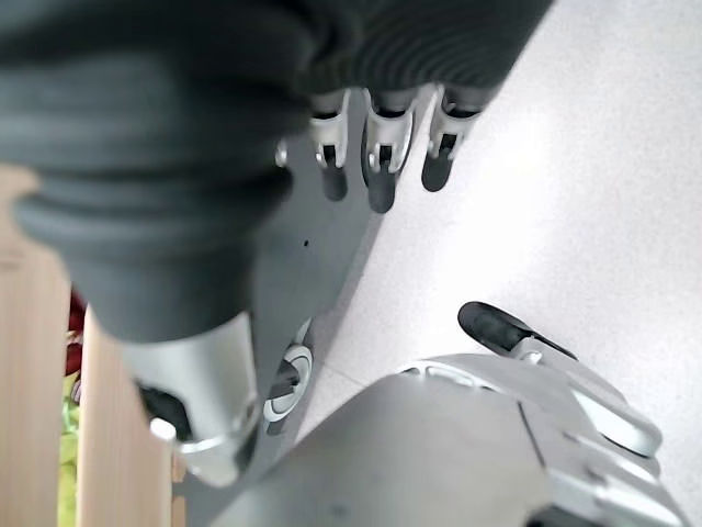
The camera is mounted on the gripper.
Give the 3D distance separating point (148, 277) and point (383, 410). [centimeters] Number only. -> 7.3
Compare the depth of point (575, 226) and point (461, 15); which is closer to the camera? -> point (461, 15)
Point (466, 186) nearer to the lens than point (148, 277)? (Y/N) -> N
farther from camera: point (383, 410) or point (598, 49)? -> point (598, 49)
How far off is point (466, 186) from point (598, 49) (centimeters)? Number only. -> 30.6
